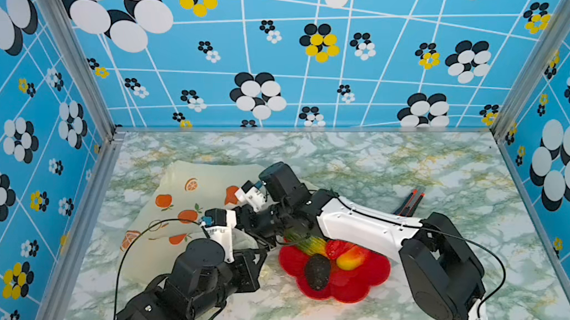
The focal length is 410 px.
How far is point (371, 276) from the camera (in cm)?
90.8
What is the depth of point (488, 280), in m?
0.926
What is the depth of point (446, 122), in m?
1.246
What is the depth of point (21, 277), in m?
0.873
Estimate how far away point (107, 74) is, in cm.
112.4
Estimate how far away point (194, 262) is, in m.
0.562
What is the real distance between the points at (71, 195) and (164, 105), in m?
0.354
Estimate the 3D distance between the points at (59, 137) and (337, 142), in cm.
74.9
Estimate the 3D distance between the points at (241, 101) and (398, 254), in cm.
76.3
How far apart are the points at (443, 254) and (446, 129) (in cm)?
75.0
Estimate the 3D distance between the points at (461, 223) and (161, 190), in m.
0.760
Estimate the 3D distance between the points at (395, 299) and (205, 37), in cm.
78.0
